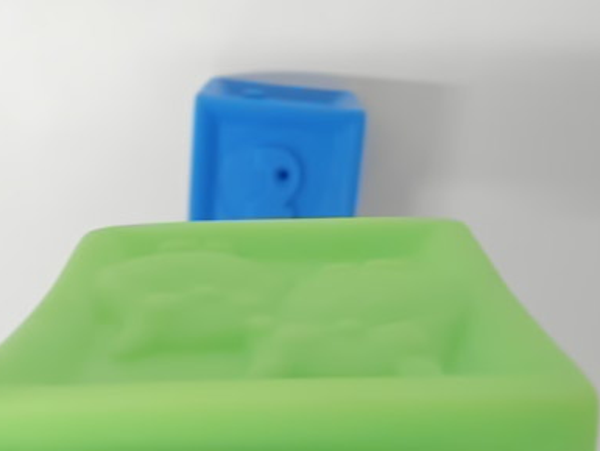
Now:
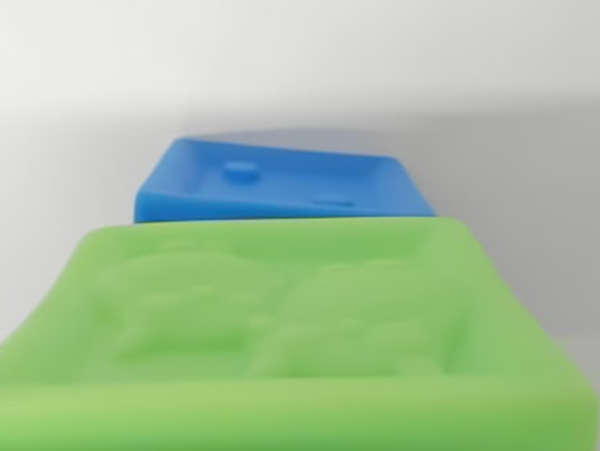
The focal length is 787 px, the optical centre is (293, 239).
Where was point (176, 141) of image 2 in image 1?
[214, 79]
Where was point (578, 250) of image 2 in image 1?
[468, 154]
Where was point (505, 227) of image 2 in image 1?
[421, 138]
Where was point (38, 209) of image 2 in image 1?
[124, 124]
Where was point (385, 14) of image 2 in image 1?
[344, 1]
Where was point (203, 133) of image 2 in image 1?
[230, 75]
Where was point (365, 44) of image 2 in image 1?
[332, 20]
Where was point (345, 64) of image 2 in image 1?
[319, 32]
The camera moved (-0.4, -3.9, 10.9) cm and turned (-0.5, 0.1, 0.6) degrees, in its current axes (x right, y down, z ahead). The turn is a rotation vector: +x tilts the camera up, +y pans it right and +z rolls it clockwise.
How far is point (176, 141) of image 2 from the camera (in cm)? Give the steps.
Match in image 1: (214, 79)
Lens distortion: small
With the camera's turn undone = (214, 79) rotated by (0.5, -0.1, -0.6) degrees = (211, 73)
Parallax in y = 73 − 141 = -68 px
Pixels from centre = 73 − 239 = -166 px
Depth = (focal length × move down − pixels from centre × move ahead) ÷ parallax = (787 × (-3.9) − (-166) × 10.9) ÷ (-68) = (-3069.3 − (-1809.4)) ÷ (-68) = -1259.9 ÷ (-68) = 18.5 cm
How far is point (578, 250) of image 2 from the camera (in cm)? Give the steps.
Match in image 1: (468, 154)
Lens distortion: small
With the camera's turn undone = (468, 154) rotated by (0.5, -0.1, -0.6) degrees = (466, 145)
Parallax in x = 466 − 578 = -112 px
Pixels from centre = 466 − 293 = 173 px
Depth = (focal length × move right − pixels from centre × move ahead) ÷ parallax = (787 × (-0.4) − 173 × 10.9) ÷ (-112) = (-314.8 − 1885.7) ÷ (-112) = -2200.5 ÷ (-112) = 19.6 cm
